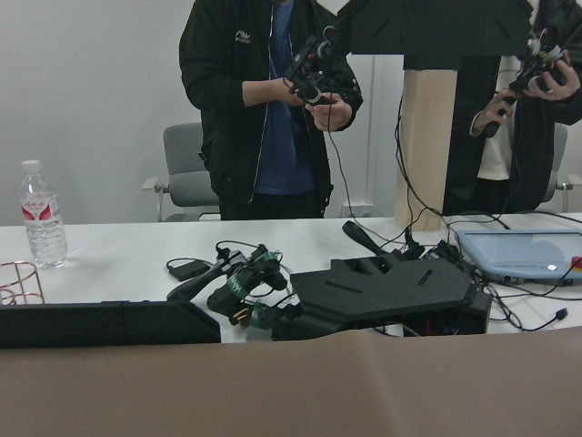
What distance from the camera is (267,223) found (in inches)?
48.42

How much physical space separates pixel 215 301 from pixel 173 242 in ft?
1.53

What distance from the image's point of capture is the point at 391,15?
865 mm

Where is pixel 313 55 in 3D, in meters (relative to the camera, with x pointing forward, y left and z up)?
(0.934, -0.048, 0.366)

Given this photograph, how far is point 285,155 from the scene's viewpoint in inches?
53.72

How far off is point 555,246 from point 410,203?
13.73 inches

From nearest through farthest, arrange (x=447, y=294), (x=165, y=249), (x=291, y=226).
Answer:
(x=447, y=294) < (x=165, y=249) < (x=291, y=226)

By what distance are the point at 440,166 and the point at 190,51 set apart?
773 millimetres

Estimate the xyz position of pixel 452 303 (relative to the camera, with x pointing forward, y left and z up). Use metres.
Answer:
(0.582, -0.221, -0.114)

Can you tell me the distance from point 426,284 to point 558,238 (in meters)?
0.62

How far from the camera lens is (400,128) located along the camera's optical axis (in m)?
1.10

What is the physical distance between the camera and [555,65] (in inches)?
40.99

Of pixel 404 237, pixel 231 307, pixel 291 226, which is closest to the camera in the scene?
pixel 231 307

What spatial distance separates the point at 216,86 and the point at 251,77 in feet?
0.36

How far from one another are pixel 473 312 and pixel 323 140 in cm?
91.5

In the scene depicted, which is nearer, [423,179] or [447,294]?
[447,294]

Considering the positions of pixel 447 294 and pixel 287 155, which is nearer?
pixel 447 294

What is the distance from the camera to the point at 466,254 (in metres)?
1.00

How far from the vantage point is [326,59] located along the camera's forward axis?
3.058 feet

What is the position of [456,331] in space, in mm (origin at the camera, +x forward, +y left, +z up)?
(603, -236, -158)

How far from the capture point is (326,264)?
96.5 centimetres

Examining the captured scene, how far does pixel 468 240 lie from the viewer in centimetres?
101.4

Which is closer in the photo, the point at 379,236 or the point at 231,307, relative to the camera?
the point at 231,307
